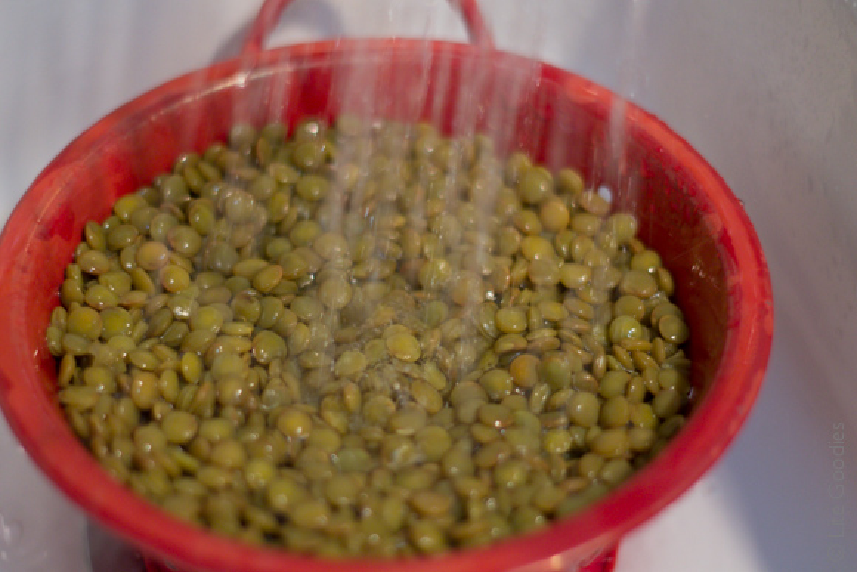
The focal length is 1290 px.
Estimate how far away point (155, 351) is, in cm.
24.4
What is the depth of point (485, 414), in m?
0.235
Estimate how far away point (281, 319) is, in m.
0.251
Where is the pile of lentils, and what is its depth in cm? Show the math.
Location: (367, 339)
Edge pixels: (48, 330), (686, 356)
Span in the image = √((686 - 48)² + (356 - 330)²) = 639 px
True span ≈ 12.3 cm
Distance = focal length · true span / span in the image = 1290 · 12.3 / 639 = 24.8 cm
